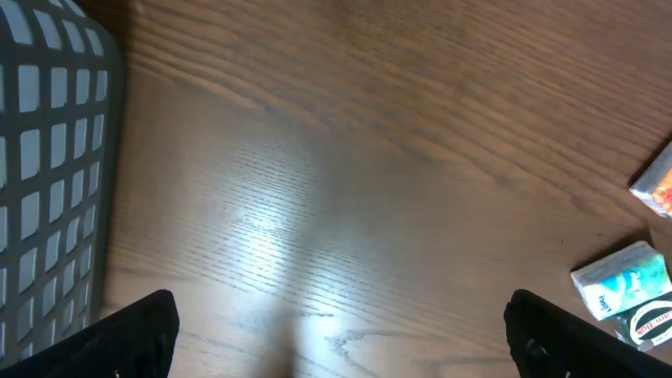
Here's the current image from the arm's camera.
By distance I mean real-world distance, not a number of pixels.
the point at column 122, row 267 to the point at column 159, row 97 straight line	16.9 cm.
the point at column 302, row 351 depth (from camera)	36.8 cm.
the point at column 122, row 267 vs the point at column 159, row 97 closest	The point at column 159, row 97.
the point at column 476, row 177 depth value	31.9 cm.
